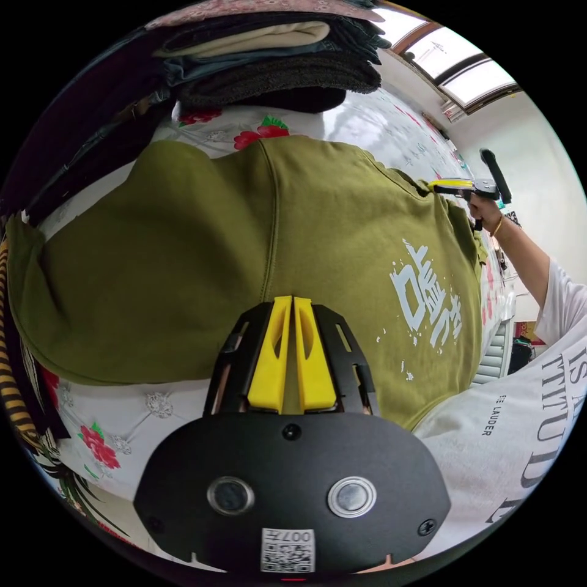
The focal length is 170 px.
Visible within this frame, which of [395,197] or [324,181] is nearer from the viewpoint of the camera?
[324,181]

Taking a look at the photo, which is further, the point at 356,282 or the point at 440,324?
the point at 440,324

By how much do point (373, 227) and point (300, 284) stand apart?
0.13 metres

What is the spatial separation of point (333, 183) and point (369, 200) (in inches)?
2.29

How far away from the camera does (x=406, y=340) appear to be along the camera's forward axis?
0.21 metres

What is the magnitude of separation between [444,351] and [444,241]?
233 millimetres

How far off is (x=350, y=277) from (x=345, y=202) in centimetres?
9.5

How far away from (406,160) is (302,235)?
0.44 meters

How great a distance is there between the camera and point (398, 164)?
288mm

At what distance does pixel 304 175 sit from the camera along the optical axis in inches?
6.87

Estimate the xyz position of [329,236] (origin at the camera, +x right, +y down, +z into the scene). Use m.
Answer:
(0.038, -0.069, 0.183)

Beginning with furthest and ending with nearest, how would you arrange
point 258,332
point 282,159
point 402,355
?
point 402,355 > point 282,159 > point 258,332

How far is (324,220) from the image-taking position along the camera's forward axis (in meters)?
0.18

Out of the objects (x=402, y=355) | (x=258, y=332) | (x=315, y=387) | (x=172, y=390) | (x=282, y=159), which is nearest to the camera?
(x=315, y=387)

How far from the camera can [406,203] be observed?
23.5 centimetres

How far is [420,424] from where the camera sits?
0.20m

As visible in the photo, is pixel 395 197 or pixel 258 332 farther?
pixel 395 197

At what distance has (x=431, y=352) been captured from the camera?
0.772ft

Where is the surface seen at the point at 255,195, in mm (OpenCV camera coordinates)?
(-41, -106, 156)

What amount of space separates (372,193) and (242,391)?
274 mm

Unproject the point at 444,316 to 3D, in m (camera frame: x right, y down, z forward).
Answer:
(0.283, 0.035, 0.252)

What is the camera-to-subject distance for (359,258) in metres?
0.20

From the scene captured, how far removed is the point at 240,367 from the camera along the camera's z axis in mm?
72
